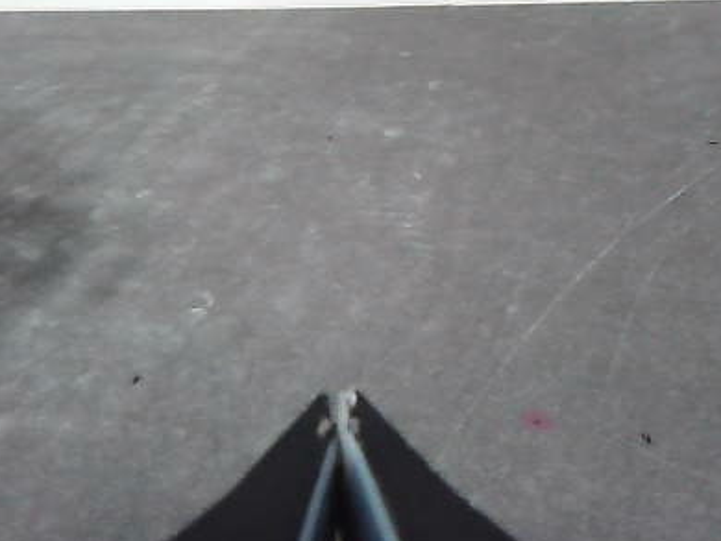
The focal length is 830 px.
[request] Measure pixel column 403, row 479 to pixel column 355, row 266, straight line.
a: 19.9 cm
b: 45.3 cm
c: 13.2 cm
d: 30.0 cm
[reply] d: 30.0 cm
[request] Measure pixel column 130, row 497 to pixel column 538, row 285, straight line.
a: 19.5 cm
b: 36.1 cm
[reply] a: 19.5 cm
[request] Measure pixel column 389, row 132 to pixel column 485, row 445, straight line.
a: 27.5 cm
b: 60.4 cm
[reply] a: 27.5 cm
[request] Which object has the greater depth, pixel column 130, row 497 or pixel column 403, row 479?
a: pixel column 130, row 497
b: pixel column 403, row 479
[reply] a: pixel column 130, row 497
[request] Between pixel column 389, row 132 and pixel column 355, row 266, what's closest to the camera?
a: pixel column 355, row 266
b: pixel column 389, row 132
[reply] a: pixel column 355, row 266
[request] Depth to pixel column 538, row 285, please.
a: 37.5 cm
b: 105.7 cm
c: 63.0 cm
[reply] a: 37.5 cm
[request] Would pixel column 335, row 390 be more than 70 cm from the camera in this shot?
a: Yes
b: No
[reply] b: No
